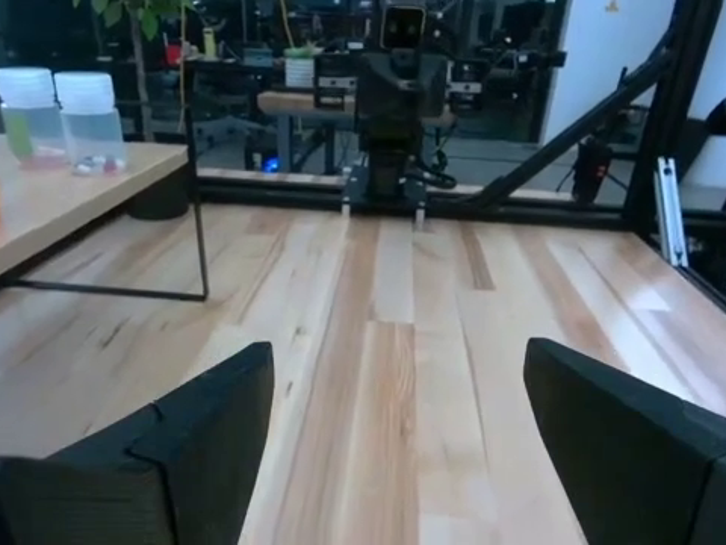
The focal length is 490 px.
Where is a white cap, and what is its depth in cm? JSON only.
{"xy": [85, 88], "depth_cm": 30.8}
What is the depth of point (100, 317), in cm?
43.9
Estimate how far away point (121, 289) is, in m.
0.485
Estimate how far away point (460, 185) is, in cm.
76.2
